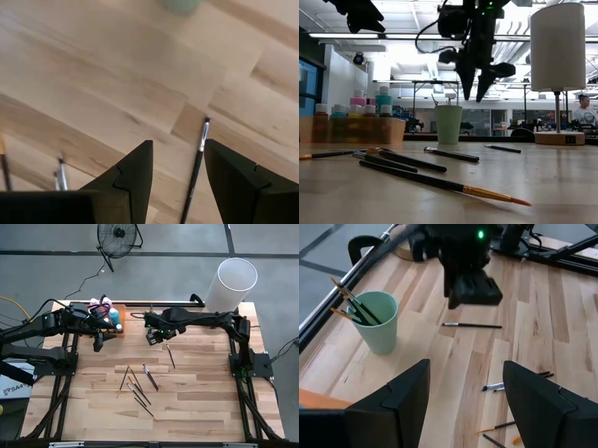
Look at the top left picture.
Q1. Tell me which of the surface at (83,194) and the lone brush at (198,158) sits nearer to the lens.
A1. surface at (83,194)

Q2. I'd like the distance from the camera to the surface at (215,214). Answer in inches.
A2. 9.0

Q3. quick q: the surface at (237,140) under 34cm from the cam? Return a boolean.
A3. True

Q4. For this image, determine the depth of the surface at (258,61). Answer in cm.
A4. 19.6

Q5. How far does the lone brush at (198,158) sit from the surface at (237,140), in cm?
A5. 4.8

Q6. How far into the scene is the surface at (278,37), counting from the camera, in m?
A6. 0.190

